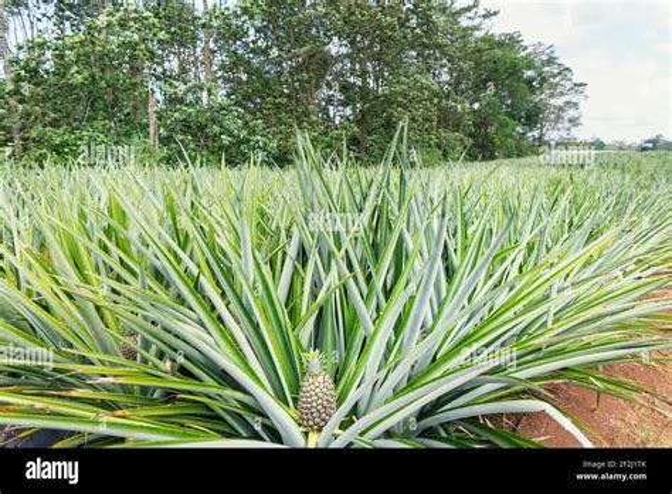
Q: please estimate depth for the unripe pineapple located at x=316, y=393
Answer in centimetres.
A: Depth: 110.3 cm.
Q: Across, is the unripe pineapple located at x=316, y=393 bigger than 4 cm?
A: Yes
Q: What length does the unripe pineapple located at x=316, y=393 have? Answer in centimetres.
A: That's around 20.0 cm.
